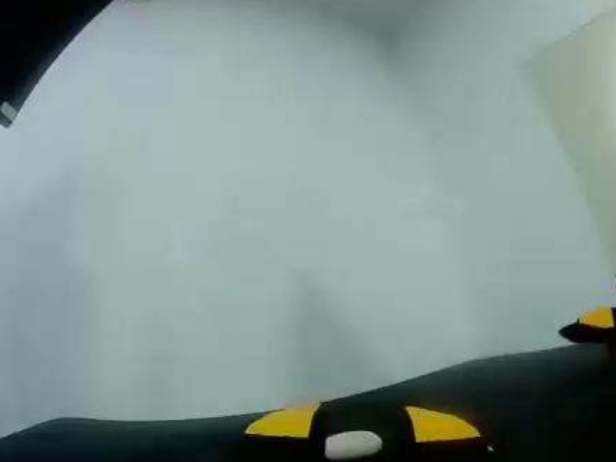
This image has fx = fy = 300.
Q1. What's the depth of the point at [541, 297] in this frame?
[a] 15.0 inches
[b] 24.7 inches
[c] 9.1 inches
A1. [b]

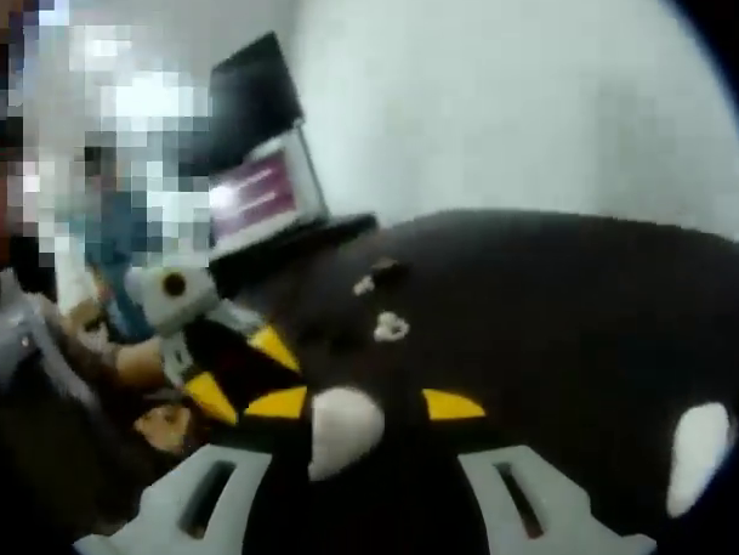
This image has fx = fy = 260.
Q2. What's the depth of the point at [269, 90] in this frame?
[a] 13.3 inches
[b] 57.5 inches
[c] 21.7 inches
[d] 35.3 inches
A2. [c]

